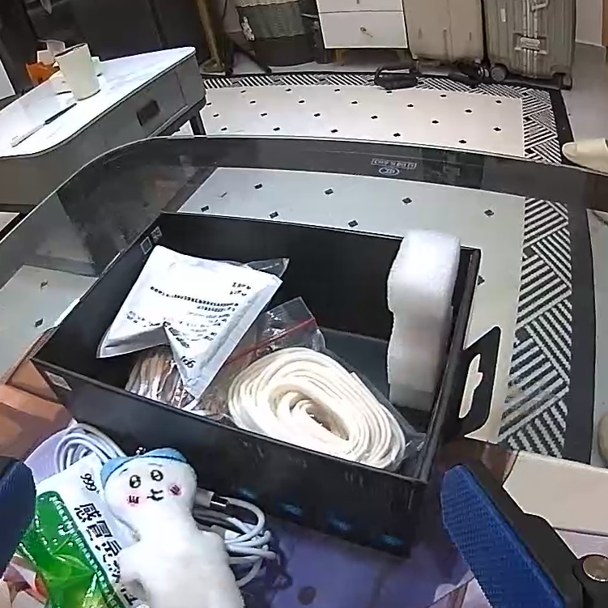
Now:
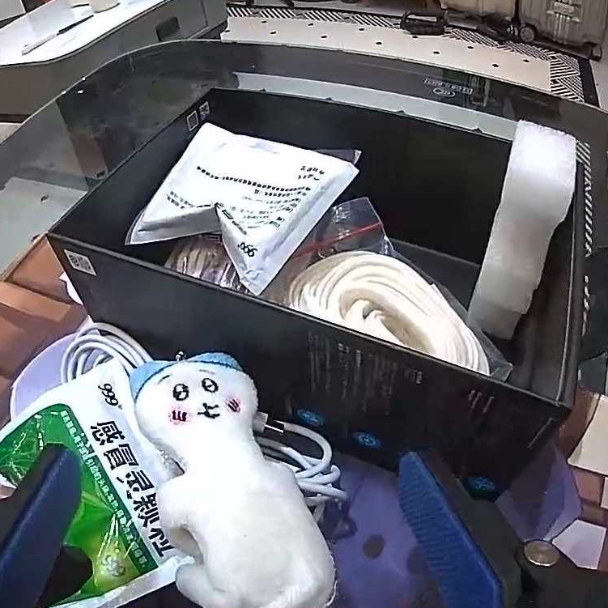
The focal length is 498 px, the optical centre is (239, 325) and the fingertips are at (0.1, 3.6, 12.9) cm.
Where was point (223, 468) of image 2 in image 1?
[163, 537]
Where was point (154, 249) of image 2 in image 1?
[120, 360]
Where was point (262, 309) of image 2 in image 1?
[188, 419]
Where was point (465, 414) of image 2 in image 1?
[350, 489]
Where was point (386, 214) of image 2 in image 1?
[320, 309]
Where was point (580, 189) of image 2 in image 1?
[467, 281]
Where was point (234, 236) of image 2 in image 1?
[177, 351]
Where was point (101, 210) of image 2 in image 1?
[75, 328]
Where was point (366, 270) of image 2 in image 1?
[294, 366]
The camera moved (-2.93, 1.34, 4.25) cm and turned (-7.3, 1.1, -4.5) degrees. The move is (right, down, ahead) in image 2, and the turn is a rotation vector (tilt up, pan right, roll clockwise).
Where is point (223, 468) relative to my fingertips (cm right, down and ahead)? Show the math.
Match in image 1: (163, 537)
Lens distortion: too large to triangulate
Depth by eye ≈ 11.8 cm
Right of the camera = (x - centre x) × depth / focal length = (223 - 239) × 11.8 / 498 = -0.4 cm
Down from the camera = (y - centre y) × depth / focal length = (468 - 325) × 11.8 / 498 = 3.4 cm
From the fingertips = (right, down, depth) - fingertips = (-0.4, 3.4, 11.8) - (0.1, 3.6, 12.9) = (-0.5, -0.2, -1.1) cm
Between the fingers? yes
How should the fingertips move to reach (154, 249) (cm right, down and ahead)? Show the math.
Match in image 1: (120, 360)
Lens distortion: small
Without the rotation = (120, 360) rotated by (7.3, -1.1, 4.5) degrees = (110, 287)
Parallax in x = 110 - 154 = -44 px
Pixels from centre = 110 - 239 = -129 px
Depth = (focal length × move right - pixels from centre × move ahead) / parallax = (498 × (-2.93) - (-129) × 4.25) / (-44) = (-1459.14 - (-548.25)) / (-44) = -910.89 / (-44) = 20.7 cm
Right of the camera = (x - centre x) × depth / focal length = (154 - 239) × 20.7 / 498 = -3.5 cm
Down from the camera = (y - centre y) × depth / focal length = (249 - 325) × 20.7 / 498 = -3.2 cm
From the fingertips = (right, down, depth) - fingertips = (-3.5, -3.2, 20.7) - (0.1, 3.6, 12.9) = (-3.6, -6.8, 7.8) cm
Between the fingers? no
